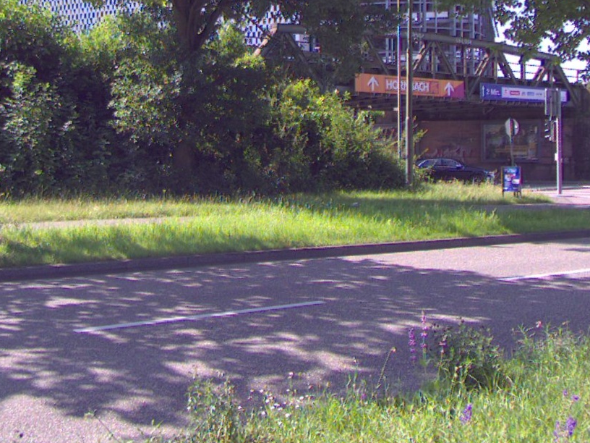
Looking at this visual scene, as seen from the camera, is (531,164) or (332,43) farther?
(531,164)

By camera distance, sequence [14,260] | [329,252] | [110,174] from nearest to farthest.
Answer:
[14,260]
[329,252]
[110,174]

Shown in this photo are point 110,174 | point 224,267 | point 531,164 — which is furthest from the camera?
point 531,164

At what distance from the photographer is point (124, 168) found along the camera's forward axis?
2327cm

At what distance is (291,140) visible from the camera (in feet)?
92.1

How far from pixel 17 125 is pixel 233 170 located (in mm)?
7926

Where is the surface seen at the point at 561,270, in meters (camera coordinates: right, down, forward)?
(3.52, 0.59, 10.49)

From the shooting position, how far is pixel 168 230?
12.0 meters

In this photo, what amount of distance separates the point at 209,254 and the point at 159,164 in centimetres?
1376

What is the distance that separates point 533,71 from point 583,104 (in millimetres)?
5129

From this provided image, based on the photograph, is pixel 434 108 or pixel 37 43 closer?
pixel 37 43

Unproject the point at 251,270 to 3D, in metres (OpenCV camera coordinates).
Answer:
(-0.62, 0.64, 9.84)

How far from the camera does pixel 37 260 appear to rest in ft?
29.8

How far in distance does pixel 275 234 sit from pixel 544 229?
6.54 metres

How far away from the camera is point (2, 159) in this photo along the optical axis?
20934mm

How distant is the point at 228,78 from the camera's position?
24118 millimetres

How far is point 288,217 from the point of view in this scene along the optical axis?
13.0 meters

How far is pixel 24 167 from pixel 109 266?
13907mm

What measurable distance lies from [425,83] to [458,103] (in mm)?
13281

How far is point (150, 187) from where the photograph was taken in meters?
23.2

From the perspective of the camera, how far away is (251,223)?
13196 mm

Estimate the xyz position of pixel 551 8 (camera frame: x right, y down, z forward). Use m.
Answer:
(7.99, -6.52, 23.66)

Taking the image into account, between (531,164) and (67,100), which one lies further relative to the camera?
(531,164)
